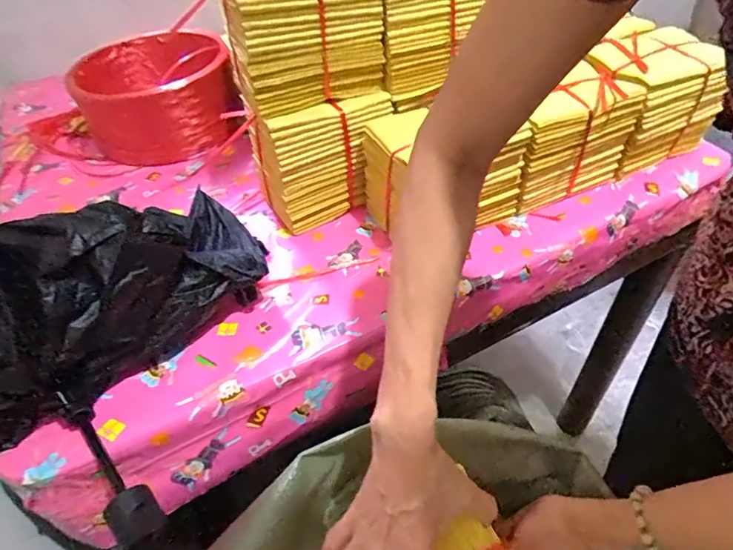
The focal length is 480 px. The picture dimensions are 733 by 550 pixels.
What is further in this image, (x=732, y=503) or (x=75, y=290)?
(x=75, y=290)

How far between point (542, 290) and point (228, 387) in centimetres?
40.5

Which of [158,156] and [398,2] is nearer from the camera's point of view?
[398,2]

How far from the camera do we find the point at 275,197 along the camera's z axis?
64.9 cm

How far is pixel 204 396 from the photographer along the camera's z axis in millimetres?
480

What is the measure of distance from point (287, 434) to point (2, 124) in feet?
2.820

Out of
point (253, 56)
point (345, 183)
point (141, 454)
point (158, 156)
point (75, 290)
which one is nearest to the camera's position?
point (75, 290)

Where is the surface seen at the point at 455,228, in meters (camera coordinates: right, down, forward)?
(0.068, -0.035, 0.371)

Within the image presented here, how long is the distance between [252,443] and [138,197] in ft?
1.474

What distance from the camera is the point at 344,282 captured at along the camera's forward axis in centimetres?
57.9

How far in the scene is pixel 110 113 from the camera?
0.770 meters

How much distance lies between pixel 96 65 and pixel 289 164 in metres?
0.538

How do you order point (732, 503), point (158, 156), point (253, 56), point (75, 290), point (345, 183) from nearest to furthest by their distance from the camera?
1. point (732, 503)
2. point (75, 290)
3. point (253, 56)
4. point (345, 183)
5. point (158, 156)

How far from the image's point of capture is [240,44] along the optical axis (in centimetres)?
53.2

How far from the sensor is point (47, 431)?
18.01 inches

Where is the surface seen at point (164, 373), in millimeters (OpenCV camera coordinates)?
(-208, 101, 499)

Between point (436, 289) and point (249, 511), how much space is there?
0.272 m

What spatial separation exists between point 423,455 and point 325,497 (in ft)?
0.552

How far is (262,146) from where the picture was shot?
0.615m

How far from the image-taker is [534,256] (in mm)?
593

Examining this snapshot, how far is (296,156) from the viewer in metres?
0.587

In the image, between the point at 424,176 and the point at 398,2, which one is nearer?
the point at 424,176

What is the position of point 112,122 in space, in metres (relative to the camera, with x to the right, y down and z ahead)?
(-0.411, -0.246, 0.783)
